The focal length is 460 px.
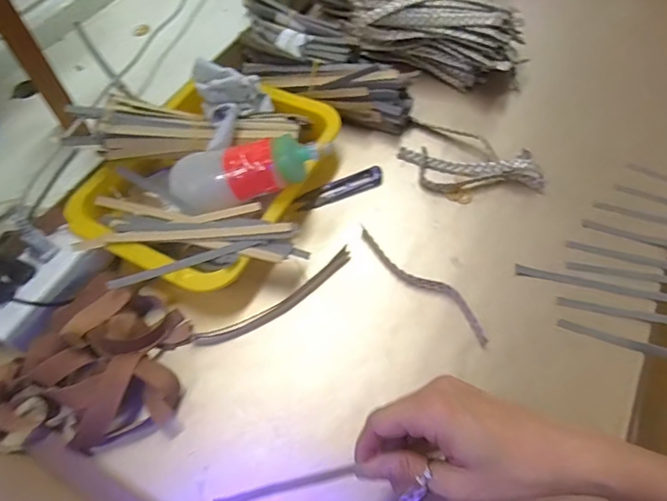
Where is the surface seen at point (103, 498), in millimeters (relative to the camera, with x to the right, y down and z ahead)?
(-171, 185, 340)

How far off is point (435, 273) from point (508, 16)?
1.031ft

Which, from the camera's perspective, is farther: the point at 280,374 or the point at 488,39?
the point at 488,39

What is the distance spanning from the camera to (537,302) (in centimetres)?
41.5

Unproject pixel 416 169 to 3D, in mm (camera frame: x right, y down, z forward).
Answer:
(91, -89, 503)

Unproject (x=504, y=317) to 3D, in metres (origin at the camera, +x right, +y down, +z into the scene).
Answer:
(0.154, 0.061, 0.410)

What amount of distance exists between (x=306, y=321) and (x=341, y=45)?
0.35m

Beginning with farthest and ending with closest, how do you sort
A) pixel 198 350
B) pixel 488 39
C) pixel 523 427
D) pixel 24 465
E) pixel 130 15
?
1. pixel 130 15
2. pixel 488 39
3. pixel 198 350
4. pixel 24 465
5. pixel 523 427

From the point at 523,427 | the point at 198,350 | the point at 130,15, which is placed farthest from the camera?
the point at 130,15

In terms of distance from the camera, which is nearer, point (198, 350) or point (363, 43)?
point (198, 350)

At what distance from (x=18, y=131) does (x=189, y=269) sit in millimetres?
316

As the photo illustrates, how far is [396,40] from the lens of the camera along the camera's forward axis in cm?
55.9

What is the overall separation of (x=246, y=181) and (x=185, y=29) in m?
0.31

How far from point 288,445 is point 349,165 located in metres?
0.30

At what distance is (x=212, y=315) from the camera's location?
1.420ft

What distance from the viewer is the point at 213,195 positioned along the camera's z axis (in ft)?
1.47

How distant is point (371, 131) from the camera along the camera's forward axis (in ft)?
1.77

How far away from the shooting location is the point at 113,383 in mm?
365

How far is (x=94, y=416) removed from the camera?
0.35 m

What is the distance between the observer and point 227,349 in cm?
41.0

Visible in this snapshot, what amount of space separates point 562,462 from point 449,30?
18.53 inches

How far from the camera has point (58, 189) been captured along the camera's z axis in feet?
1.54

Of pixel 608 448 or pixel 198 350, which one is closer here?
pixel 608 448
